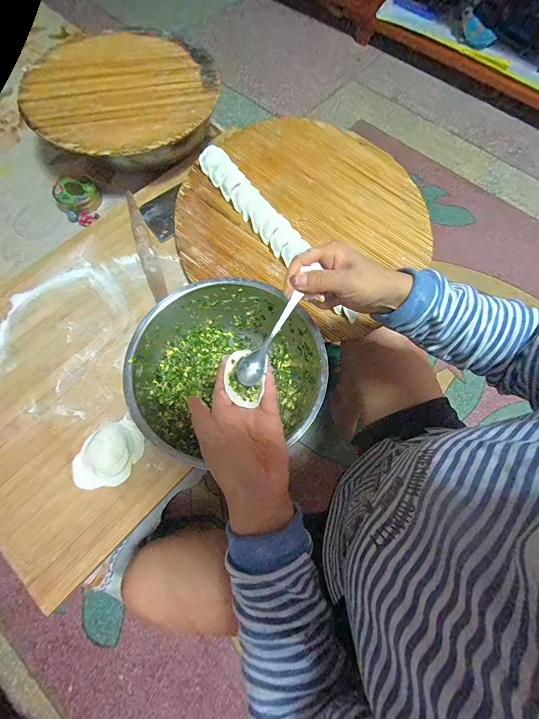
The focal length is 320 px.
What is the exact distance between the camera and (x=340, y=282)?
0.312 metres

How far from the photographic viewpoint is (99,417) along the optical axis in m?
0.463

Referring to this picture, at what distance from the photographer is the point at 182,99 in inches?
22.15

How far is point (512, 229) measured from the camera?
1251 millimetres

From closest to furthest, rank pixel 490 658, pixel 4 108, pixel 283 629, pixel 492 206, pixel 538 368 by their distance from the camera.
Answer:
pixel 490 658
pixel 283 629
pixel 538 368
pixel 4 108
pixel 492 206

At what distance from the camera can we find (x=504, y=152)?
4.621 ft

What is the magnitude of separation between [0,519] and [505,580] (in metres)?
0.527

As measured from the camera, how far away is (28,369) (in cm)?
48.6

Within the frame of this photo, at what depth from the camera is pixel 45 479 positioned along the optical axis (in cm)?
42.7

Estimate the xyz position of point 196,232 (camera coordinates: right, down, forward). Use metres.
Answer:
(-0.128, -0.221, 0.551)

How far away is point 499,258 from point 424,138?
2.110 feet

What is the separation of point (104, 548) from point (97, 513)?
44 mm

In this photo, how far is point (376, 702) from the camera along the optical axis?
19.2 centimetres

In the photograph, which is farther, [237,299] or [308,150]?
[308,150]

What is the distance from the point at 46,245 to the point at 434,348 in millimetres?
683

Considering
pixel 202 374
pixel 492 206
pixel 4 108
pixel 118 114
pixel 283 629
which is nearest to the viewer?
pixel 283 629

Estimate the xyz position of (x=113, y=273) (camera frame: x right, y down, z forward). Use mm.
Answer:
(-269, -149, 546)

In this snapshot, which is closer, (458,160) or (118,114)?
(118,114)

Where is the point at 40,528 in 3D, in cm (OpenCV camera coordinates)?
(-28.8, 21.3, 39.9)

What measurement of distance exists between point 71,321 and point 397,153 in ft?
4.929

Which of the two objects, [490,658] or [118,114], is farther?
[118,114]

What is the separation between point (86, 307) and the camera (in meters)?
0.523

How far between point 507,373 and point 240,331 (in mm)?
354
